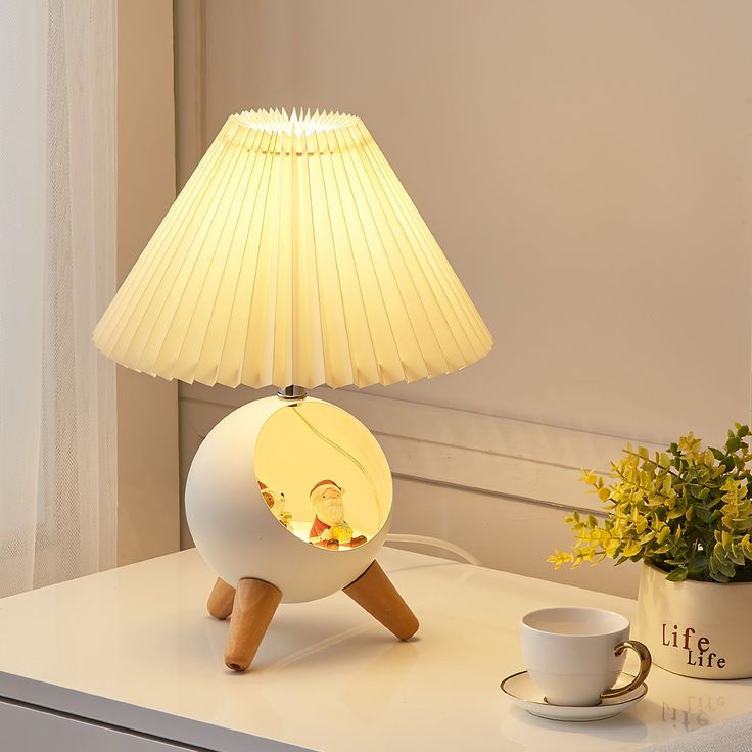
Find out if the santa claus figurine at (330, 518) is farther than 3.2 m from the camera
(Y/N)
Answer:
N
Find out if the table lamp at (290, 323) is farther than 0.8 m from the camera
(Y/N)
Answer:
Y
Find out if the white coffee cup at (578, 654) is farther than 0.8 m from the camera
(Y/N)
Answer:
Y
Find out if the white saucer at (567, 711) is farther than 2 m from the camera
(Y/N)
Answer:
N
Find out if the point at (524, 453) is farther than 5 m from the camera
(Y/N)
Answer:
N
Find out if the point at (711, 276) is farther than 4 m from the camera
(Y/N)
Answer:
N
